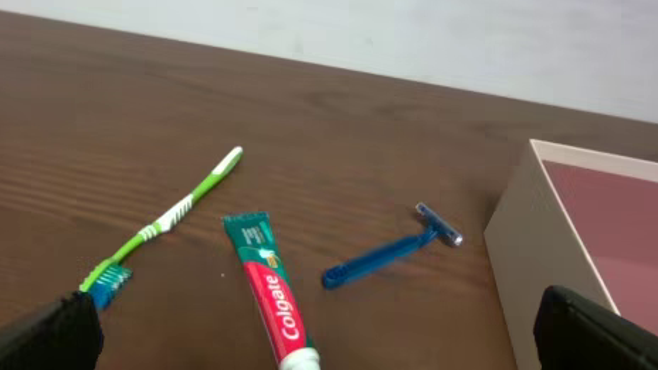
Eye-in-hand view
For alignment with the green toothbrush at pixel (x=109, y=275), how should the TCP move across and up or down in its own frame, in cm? 12.0 to the left / 11.9 down
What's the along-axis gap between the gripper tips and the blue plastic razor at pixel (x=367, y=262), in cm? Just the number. 18.2
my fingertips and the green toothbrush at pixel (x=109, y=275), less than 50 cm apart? Yep
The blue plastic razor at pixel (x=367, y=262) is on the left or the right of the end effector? right
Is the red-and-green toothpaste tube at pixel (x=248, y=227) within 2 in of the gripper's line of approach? Nope
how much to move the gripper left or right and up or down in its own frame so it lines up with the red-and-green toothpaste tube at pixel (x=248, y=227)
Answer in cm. 4.1 to the left / 11.9 down
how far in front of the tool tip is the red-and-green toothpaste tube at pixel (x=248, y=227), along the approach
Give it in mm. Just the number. 196
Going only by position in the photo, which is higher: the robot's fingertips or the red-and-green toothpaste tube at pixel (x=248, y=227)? The red-and-green toothpaste tube at pixel (x=248, y=227)
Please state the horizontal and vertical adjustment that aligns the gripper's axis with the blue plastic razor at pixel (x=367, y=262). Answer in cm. 4.2 to the right / 13.9 down
